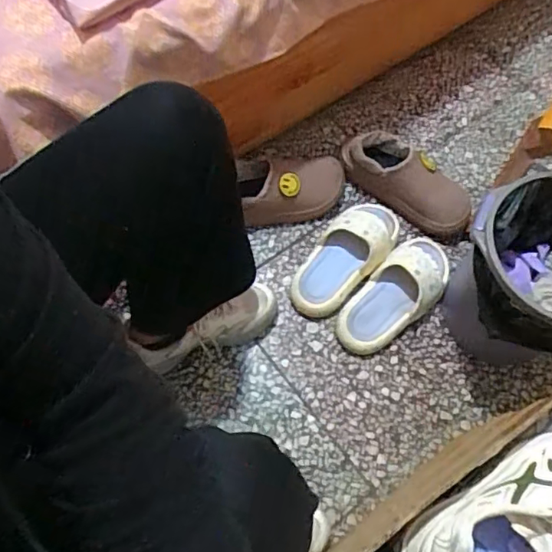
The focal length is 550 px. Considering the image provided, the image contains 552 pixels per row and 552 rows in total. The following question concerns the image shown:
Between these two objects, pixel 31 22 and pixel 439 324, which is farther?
pixel 439 324

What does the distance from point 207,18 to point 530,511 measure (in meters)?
0.670

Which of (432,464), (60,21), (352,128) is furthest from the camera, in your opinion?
(352,128)

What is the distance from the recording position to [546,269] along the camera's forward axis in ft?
2.774

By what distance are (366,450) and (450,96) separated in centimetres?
77.3

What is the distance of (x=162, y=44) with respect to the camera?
2.324 feet

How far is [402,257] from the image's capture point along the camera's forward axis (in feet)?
2.996

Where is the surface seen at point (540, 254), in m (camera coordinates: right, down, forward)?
(0.410, -0.034, 0.857)

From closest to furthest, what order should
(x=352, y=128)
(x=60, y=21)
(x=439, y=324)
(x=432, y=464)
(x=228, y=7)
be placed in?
(x=60, y=21), (x=228, y=7), (x=432, y=464), (x=439, y=324), (x=352, y=128)

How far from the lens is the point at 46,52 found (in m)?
0.658

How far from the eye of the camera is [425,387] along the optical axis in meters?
0.899

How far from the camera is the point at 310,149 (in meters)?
1.118

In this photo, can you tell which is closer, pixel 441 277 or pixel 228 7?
pixel 228 7

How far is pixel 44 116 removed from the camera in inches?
26.07

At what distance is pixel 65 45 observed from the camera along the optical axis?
2.177ft

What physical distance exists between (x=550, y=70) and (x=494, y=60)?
0.129 metres

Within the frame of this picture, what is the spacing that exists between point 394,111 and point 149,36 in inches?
25.09

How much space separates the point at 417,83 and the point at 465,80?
11.5 cm

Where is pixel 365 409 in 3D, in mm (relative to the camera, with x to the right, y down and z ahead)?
(142, 212, 879)

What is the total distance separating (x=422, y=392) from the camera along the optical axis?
2.932 feet

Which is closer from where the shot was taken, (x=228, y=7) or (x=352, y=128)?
(x=228, y=7)

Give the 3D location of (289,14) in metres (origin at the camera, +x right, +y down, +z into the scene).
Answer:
(0.020, -0.383, 0.809)

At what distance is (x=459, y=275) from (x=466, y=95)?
18.21 inches
